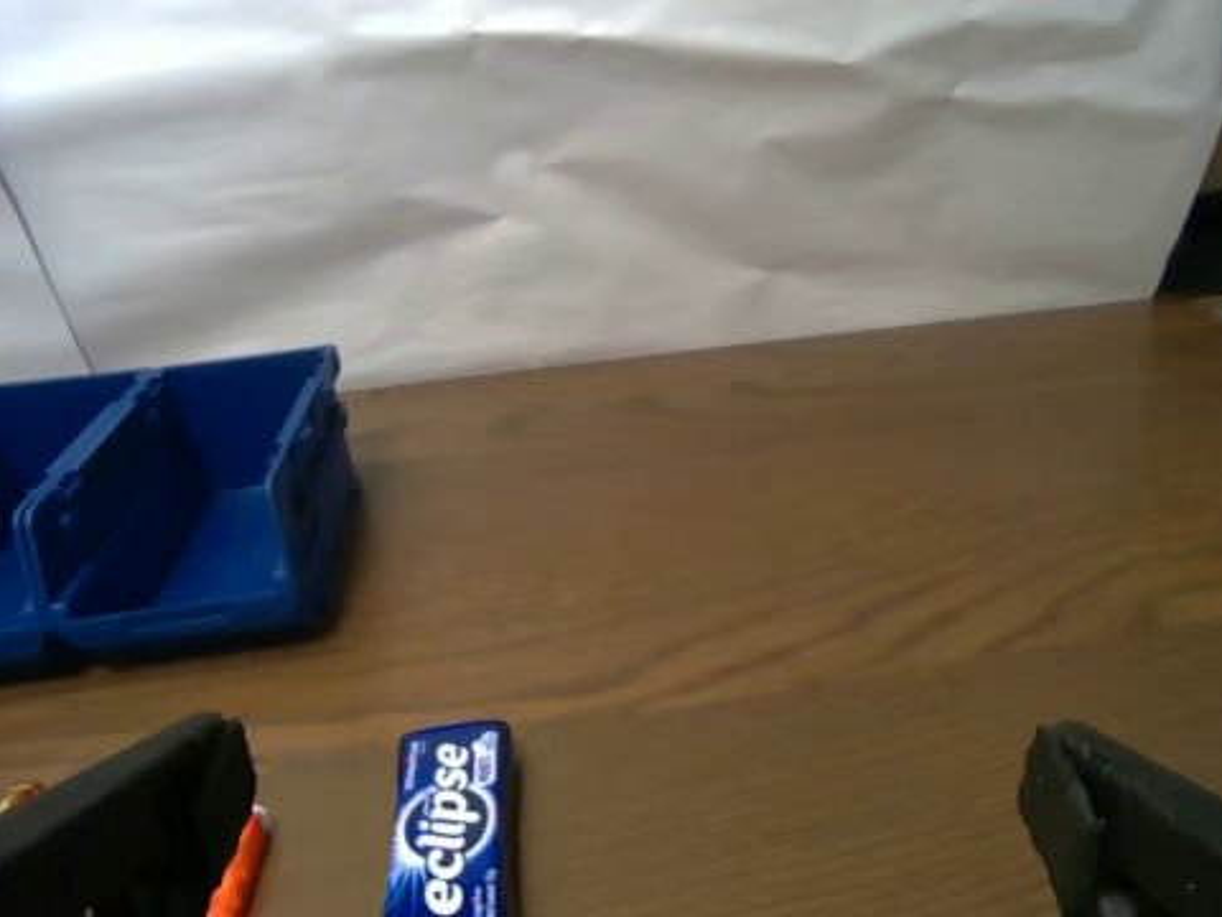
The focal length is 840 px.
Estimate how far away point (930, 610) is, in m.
0.367
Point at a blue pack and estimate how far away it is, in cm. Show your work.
Pixel: (454, 874)
Endpoints: (395, 818), (515, 818)
Size in pixels = 515 - 395 = 120 px
True size ~ 3.8 cm
Distance = focal length * true size / size in pixels = 840 * 3.8 / 120 = 26.6 cm
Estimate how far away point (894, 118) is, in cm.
56.1
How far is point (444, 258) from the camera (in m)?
0.565
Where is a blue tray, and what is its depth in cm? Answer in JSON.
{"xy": [103, 513], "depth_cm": 37.0}
